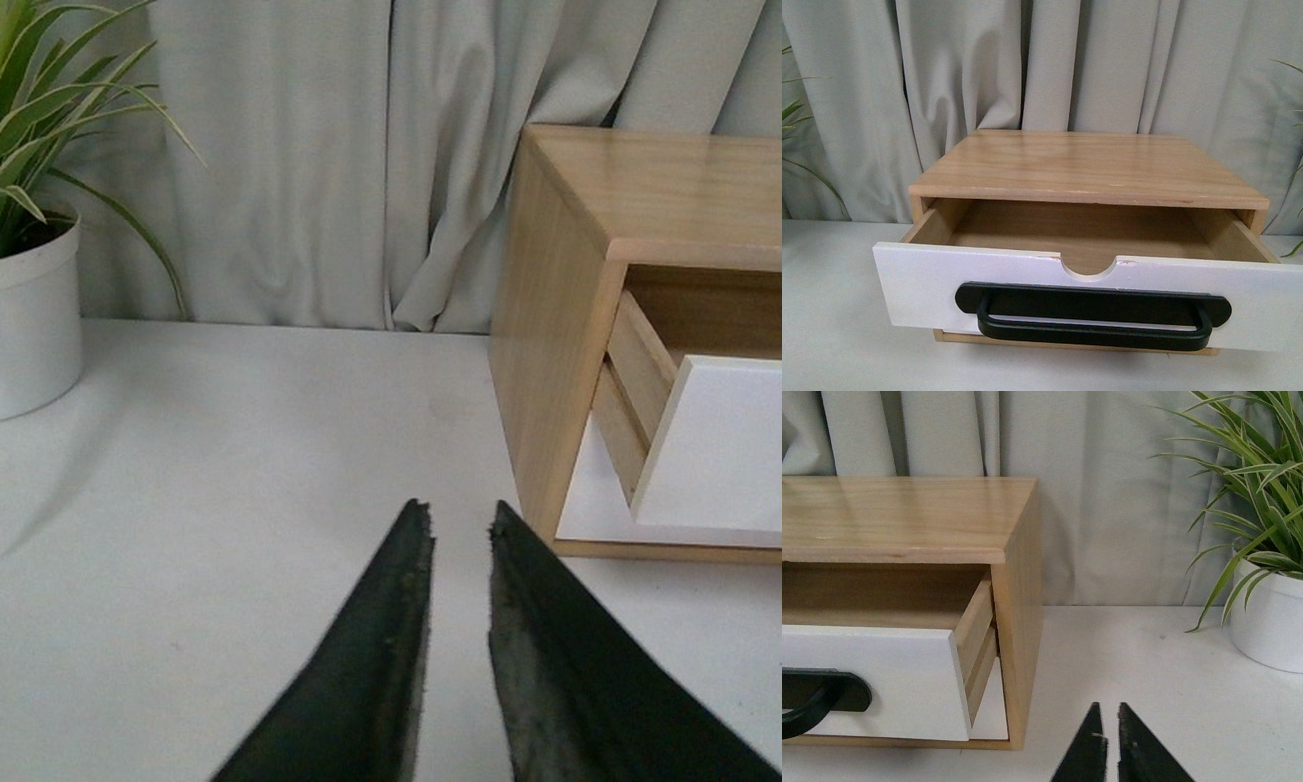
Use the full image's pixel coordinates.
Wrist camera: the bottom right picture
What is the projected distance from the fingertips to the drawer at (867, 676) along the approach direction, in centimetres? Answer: The drawer at (867, 676): 10.2 centimetres.
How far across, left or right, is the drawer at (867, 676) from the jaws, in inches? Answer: Probably 4.8 inches left.
